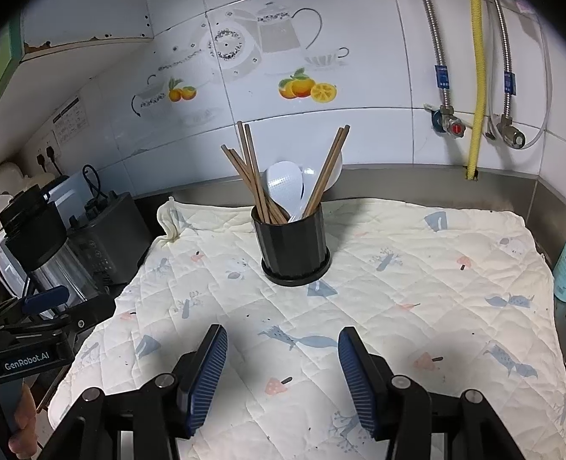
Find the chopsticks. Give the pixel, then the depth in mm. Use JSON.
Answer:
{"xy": [250, 172], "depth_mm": 393}

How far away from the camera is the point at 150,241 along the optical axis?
570 millimetres

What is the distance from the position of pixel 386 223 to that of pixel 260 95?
0.33 m

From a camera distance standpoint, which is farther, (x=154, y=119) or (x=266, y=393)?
(x=154, y=119)

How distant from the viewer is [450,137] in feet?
1.28

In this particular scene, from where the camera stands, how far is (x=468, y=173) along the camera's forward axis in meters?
0.40

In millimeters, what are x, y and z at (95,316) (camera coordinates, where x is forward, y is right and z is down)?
(140, -133, 56)

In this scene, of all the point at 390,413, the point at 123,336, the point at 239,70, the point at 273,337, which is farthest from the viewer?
the point at 239,70

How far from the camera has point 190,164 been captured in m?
0.54

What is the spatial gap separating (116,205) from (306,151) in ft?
1.32

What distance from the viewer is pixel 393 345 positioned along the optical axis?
10.65 inches

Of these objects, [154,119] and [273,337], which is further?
[154,119]

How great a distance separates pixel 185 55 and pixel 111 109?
24.0cm

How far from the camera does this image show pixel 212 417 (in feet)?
0.76

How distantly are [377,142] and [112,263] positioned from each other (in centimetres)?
57.2

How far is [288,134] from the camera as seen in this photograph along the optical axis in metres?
0.47

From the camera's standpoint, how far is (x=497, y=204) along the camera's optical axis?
0.40 meters

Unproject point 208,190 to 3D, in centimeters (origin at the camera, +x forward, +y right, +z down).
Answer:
(53.7, -15.9, -8.6)
